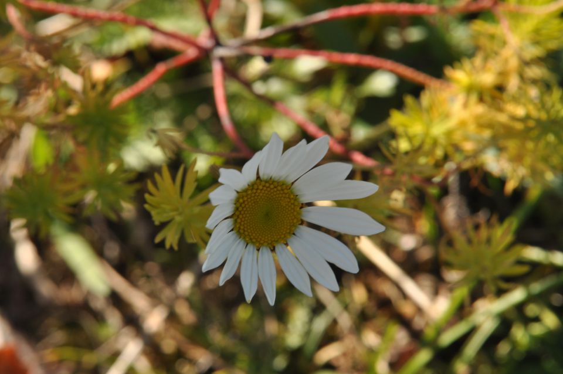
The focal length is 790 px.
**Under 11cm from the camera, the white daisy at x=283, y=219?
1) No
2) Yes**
1) No

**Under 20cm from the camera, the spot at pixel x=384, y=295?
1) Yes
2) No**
2) No

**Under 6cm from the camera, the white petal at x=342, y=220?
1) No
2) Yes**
1) No

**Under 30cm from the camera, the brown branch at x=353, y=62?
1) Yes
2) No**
1) Yes

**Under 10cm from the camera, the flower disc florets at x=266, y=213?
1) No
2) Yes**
1) No

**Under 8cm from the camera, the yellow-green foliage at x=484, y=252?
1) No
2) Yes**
1) No

